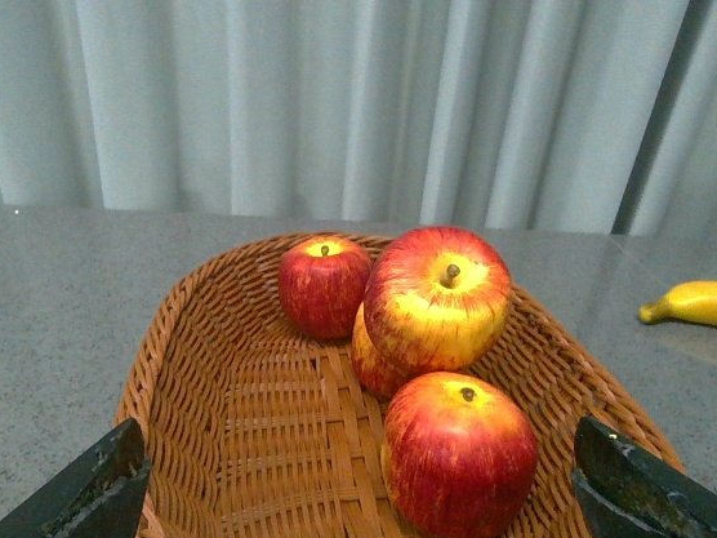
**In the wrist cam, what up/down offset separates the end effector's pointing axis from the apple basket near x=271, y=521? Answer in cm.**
13.7 cm down

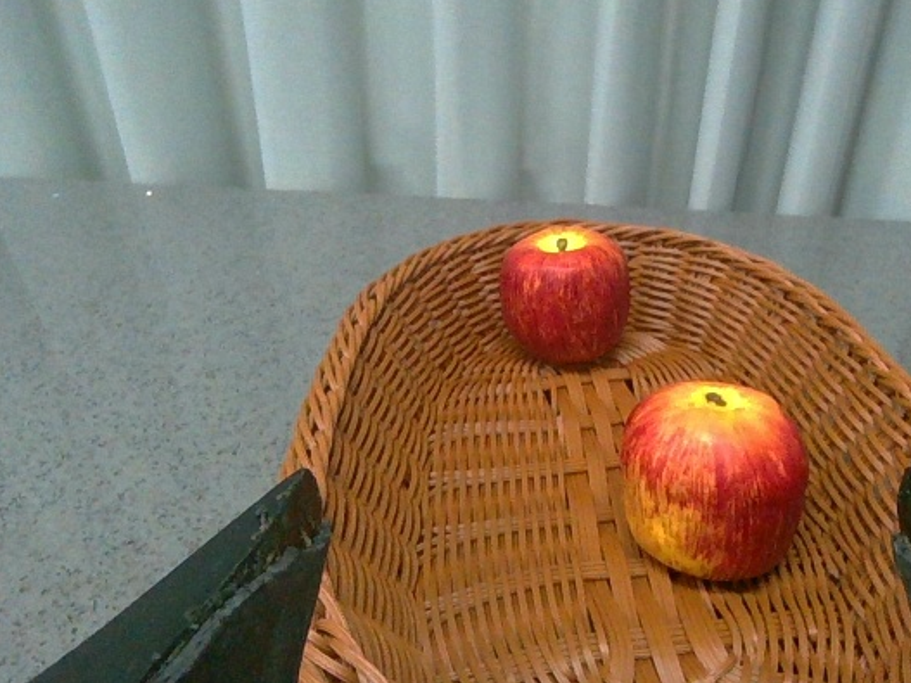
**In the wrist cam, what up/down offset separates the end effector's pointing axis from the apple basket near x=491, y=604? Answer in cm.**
13.6 cm down

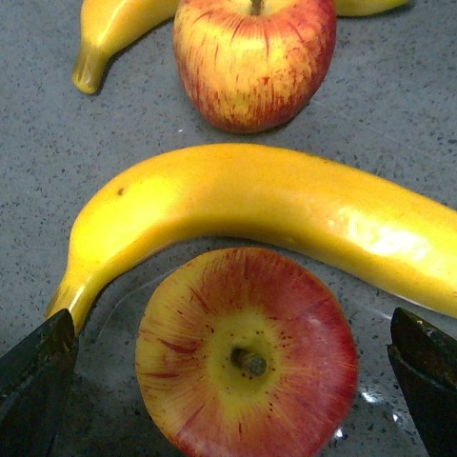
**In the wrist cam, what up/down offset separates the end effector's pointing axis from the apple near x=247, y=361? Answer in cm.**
1.4 cm down

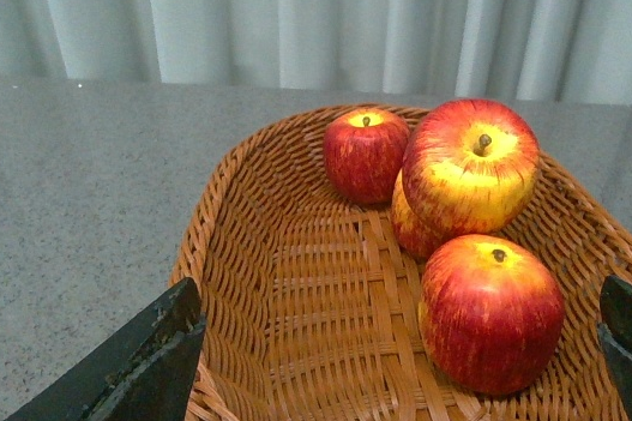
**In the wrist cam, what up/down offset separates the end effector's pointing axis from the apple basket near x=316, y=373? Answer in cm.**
13.7 cm down

